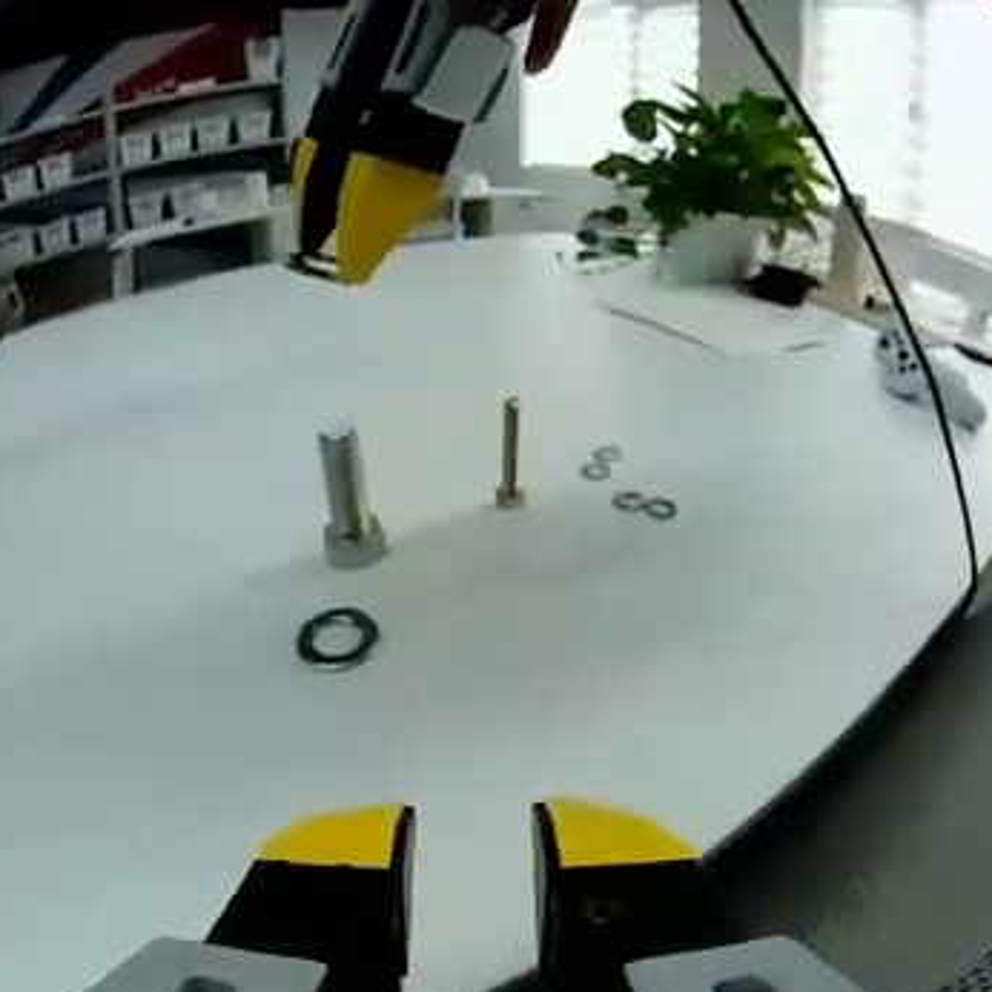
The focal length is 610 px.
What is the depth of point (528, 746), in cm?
21.2
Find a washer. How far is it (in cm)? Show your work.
Position in the image: (354, 620)
Endpoints: (296, 639), (379, 639)
Size in pixels = 379 − 296 = 83 px
True size ≈ 3.7 cm
Distance = focal length × true size ÷ size in pixels = 610 × 3.7 ÷ 83 = 27.2 cm
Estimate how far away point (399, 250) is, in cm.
107.8
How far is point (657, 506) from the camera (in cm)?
34.2
